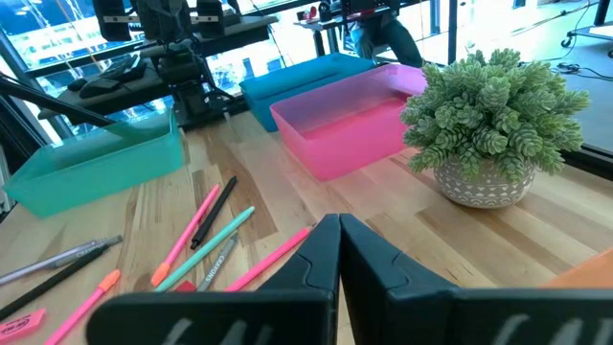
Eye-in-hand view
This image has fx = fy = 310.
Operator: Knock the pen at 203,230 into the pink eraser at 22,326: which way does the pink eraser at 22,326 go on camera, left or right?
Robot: left
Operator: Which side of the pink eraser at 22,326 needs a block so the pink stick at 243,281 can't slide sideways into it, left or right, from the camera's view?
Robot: right
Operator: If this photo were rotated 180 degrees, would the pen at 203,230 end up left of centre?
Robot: no
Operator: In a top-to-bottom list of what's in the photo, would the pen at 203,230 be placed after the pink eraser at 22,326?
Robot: no
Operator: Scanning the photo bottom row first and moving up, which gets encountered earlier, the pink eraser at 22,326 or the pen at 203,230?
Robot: the pink eraser
